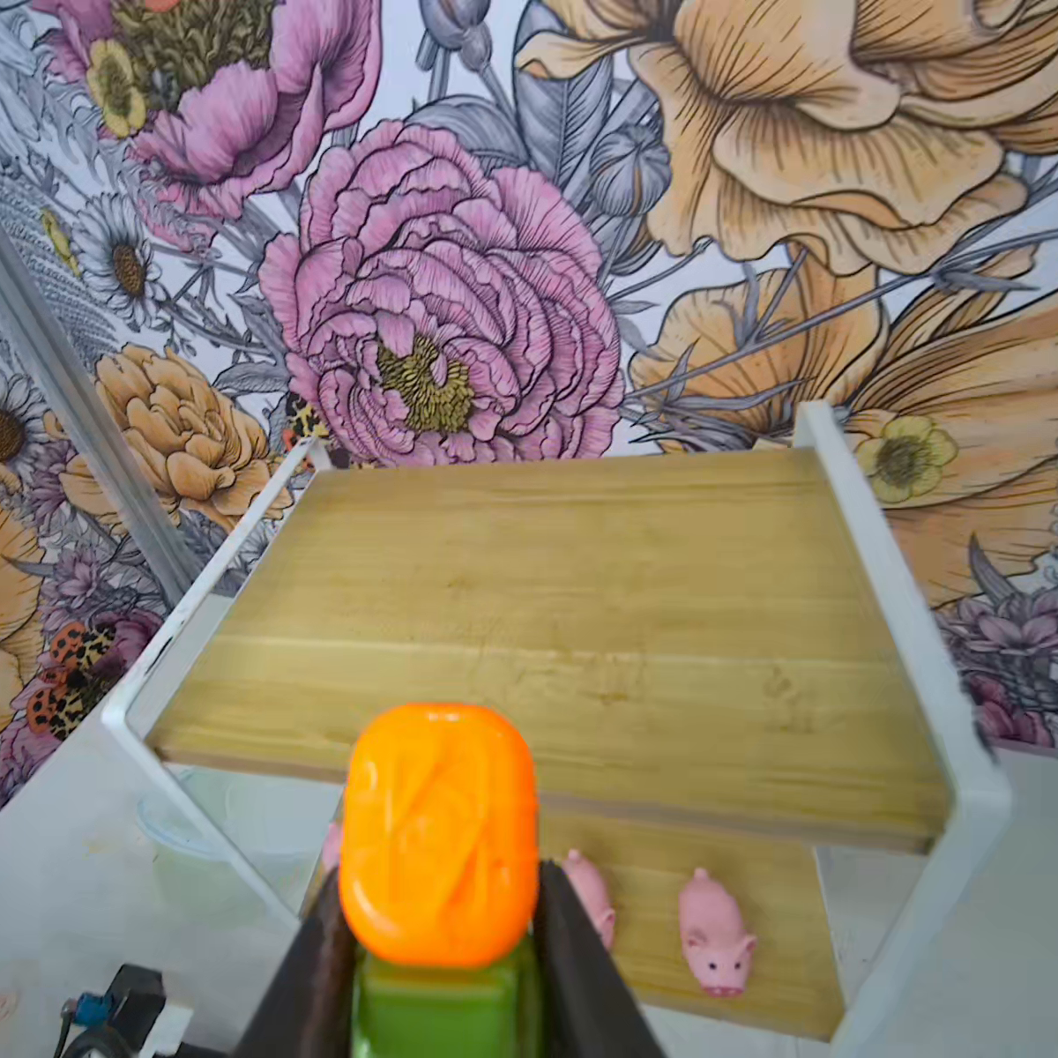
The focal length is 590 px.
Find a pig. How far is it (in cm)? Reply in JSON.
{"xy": [718, 945], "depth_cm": 28.3}
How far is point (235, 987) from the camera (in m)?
0.492
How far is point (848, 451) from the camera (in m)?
0.256
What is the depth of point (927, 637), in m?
0.183
